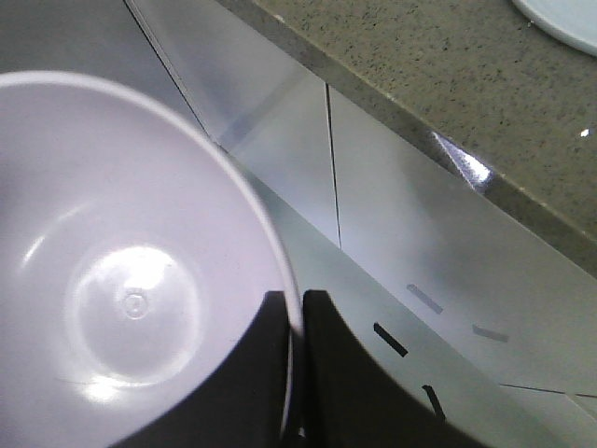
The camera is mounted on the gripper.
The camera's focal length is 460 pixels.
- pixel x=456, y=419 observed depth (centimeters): 100.6
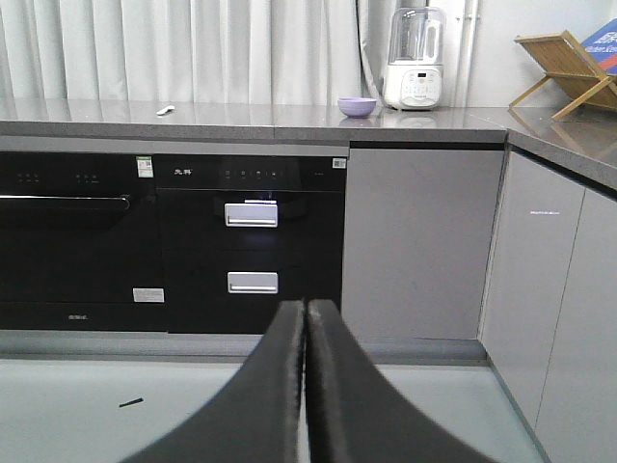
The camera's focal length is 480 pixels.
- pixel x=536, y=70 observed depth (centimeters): 192.9
